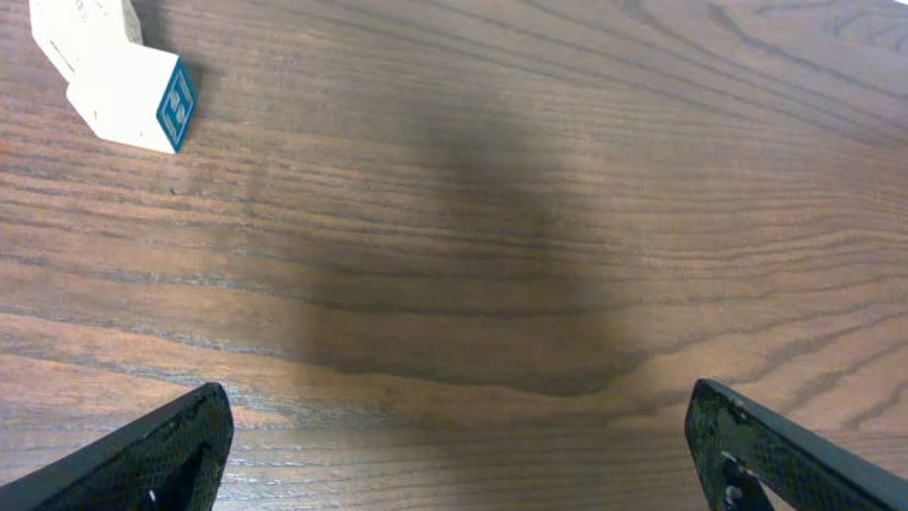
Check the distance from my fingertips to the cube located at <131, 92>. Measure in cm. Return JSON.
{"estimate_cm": 17.2}
